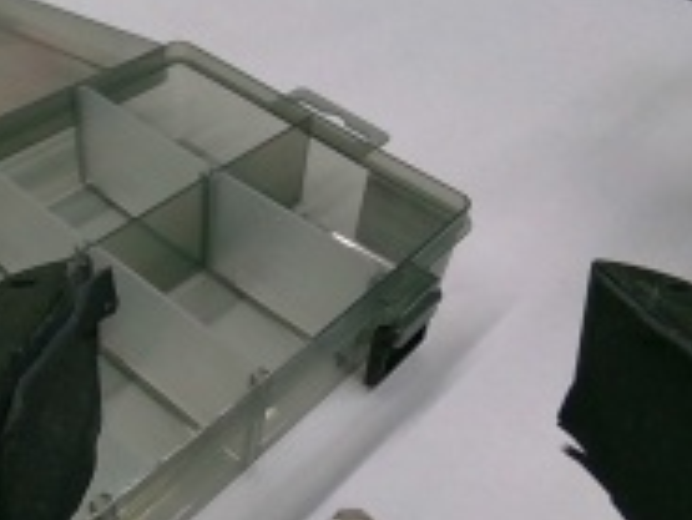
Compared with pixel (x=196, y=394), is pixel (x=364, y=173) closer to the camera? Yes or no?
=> no
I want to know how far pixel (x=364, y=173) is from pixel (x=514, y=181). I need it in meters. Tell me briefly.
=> Looks like 0.090m.
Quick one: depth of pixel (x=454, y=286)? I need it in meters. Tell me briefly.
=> About 0.287m from the camera.
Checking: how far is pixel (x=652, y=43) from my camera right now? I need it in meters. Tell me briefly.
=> 0.451m, roughly.
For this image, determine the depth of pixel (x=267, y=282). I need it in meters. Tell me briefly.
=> 0.256m or so.
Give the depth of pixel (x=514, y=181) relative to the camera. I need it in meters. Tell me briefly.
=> I'd estimate 0.339m.
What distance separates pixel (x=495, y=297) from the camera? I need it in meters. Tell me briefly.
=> 0.286m from the camera.
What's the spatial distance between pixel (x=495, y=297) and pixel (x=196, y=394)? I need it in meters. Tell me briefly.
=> About 0.118m.
